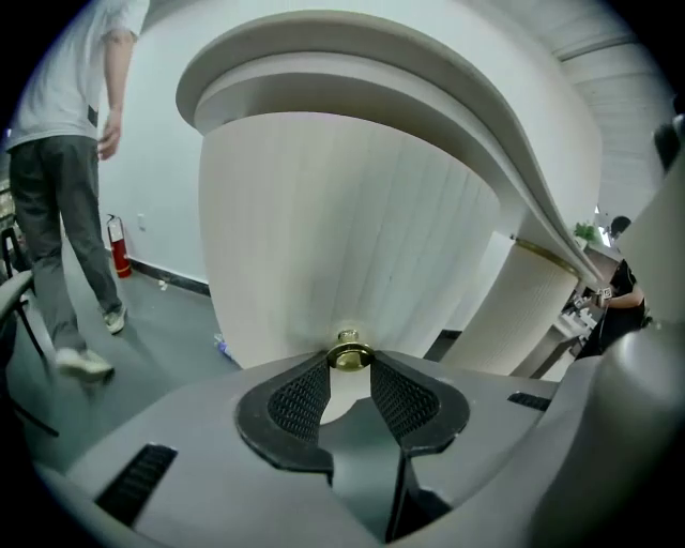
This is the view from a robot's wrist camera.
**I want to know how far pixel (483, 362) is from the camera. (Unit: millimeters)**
511 mm

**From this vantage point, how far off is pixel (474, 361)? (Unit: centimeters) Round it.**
55 cm

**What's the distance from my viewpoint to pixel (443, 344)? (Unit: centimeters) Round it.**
91 cm

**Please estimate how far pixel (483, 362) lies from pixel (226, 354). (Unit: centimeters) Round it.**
111 cm

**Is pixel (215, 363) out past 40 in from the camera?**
No

